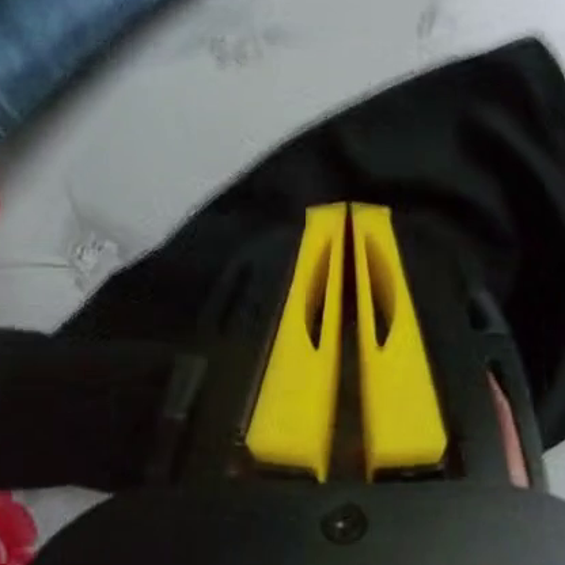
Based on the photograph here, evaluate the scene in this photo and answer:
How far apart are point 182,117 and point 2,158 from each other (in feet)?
0.413

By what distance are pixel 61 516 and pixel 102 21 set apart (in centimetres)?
27.2

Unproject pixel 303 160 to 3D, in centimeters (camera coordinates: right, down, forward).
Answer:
(0.9, -5.4, 16.6)

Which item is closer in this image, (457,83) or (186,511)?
(186,511)

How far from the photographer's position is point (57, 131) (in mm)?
188

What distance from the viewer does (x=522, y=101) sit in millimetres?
146

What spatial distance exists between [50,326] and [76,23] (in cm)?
15.2

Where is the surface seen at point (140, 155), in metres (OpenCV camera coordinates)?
(-0.073, -0.062, 0.180)

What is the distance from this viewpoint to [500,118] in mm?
149

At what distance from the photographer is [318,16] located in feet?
0.548

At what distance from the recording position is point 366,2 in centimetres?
16.3

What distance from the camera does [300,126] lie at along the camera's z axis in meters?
0.168

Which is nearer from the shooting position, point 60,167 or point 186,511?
point 186,511

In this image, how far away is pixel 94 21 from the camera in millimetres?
146

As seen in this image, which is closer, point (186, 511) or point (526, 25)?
point (186, 511)

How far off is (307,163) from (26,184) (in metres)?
0.163

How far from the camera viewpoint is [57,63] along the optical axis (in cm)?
15.0

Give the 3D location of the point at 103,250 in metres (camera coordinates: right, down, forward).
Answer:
(-0.090, -0.014, 0.183)

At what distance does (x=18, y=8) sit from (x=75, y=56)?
39 mm

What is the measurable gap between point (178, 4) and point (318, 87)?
101 millimetres

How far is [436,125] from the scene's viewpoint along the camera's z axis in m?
0.156
